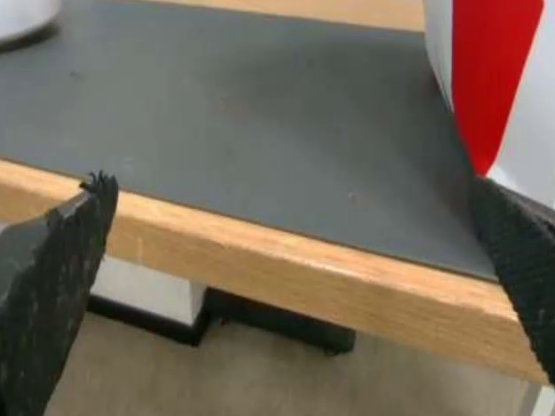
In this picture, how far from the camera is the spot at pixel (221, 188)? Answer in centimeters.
I'd estimate 26.1 cm.

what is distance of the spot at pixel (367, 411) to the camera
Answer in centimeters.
Maybe 110.4 cm.

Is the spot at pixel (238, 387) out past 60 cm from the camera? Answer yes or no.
yes

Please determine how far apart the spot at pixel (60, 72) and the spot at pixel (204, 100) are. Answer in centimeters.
14.4 cm

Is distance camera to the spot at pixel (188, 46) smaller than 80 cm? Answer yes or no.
yes

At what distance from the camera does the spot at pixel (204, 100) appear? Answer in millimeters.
345 mm from the camera.

